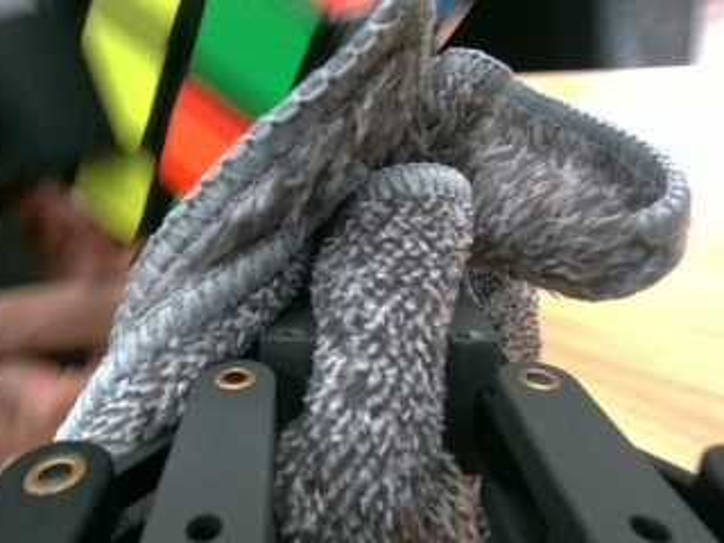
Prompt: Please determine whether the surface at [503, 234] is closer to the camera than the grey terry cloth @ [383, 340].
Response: no

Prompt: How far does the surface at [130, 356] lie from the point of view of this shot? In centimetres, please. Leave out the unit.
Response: 7

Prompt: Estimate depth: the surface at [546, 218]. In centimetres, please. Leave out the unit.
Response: 9

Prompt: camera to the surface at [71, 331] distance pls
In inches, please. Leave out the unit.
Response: 6

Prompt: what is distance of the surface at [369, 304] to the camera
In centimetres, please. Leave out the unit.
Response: 7

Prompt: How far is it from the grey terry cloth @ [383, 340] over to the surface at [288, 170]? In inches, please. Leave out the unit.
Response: 1

